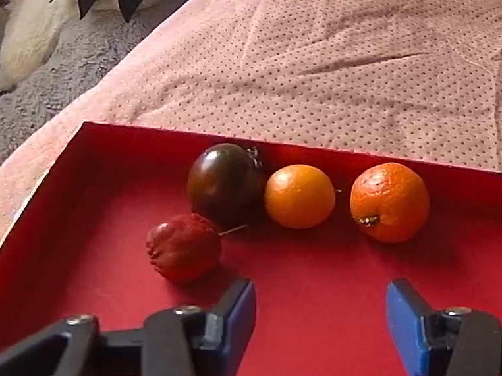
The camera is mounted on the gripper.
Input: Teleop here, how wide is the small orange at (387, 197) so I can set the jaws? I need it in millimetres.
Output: My estimate is 40 millimetres.
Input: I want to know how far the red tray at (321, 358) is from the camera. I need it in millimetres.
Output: Maybe 205 millimetres.
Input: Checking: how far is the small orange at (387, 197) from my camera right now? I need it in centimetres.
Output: Depth: 23.5 centimetres.
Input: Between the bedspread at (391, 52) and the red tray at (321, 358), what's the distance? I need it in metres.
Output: About 0.260 metres, straight-line.
